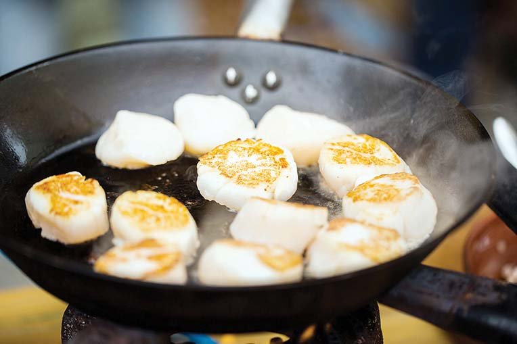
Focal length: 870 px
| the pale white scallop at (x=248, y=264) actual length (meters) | 0.045 |
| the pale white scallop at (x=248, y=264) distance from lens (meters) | 0.376 |
